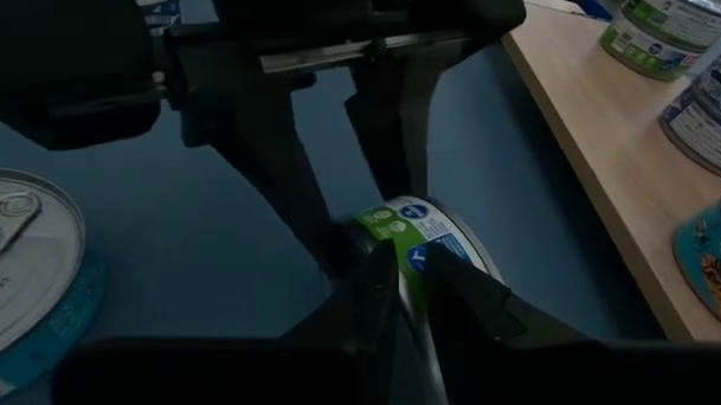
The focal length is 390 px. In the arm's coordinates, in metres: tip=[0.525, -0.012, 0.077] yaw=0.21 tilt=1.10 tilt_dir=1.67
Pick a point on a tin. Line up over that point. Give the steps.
Tin: at (46, 282)
Going straight down, the gripper lands at: (352, 360)
Offset right in the image: about -0.116 m
Offset up in the image: about 0.006 m
Image right, in the arm's axes = (cos(yaw), sin(yaw)) = (cos(0.21), sin(0.21)) = (0.978, 0.208)
Image up, in the arm's axes = (-sin(yaw), cos(yaw)) = (-0.208, 0.978)
Move = offset right * image right + offset up * image up = -0.116 * (0.978, 0.208) + 0.006 * (-0.208, 0.978) = (-0.115, -0.018) m
New position = tip + move = (0.525, -0.012) + (-0.115, -0.018) = (0.410, -0.030) m
Length of the move = sqrt((-0.115)^2 + (-0.018)^2) = 0.116 m
Lined up before the move (within 0.02 m)? 0.116 >= 0.02, so no
